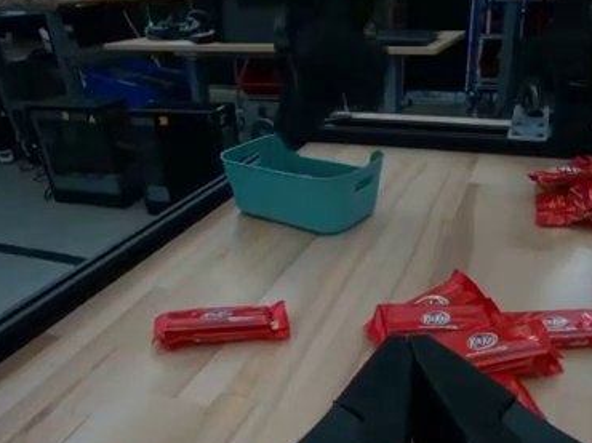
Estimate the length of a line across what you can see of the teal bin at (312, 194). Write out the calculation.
Real size: about 14.9 cm
Edges: (226, 174), (377, 197)
Size in the image = sqrt((377 - 226)^2 + (197 - 174)^2) = 153 px
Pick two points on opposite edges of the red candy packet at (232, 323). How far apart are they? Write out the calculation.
Real size: about 8.9 cm
Edges: (153, 330), (287, 319)
Size in the image = sqrt((287 - 153)^2 + (330 - 319)^2) = 134 px
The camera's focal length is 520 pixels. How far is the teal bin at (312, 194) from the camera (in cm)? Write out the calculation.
Distance from the camera = focal length * real size / size in the image = 520 * 14.9 / 153 = 50.6 cm
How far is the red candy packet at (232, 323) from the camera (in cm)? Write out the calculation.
Distance from the camera = focal length * real size / size in the image = 520 * 8.9 / 134 = 34.5 cm
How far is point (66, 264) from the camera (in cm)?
216.3
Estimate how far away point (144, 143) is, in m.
2.499
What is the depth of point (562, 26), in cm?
59.1
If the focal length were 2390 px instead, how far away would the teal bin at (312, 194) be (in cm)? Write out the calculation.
Distance from the camera = focal length * real size / size in the image = 2390 * 14.9 / 153 = 232.8 cm
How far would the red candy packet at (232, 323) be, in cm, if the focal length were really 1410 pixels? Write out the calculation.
Distance from the camera = focal length * real size / size in the image = 1410 * 8.9 / 134 = 93.6 cm
